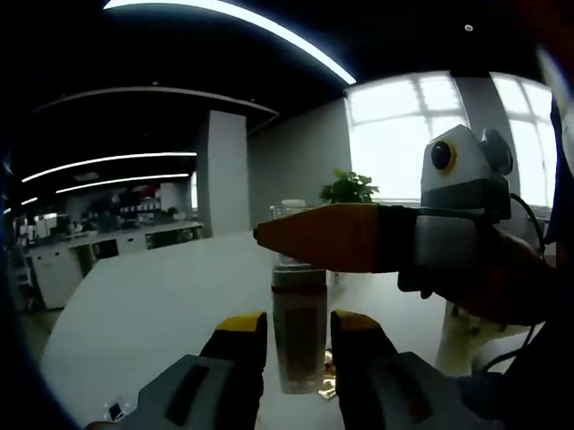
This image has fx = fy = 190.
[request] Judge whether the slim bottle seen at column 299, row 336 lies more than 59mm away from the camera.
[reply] yes
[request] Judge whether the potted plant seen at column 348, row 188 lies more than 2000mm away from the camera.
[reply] no
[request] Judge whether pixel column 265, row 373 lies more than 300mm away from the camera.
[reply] no
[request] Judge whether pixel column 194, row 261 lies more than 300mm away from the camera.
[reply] yes
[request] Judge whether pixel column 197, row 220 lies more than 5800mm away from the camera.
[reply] no
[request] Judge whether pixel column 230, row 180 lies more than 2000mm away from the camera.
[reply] yes
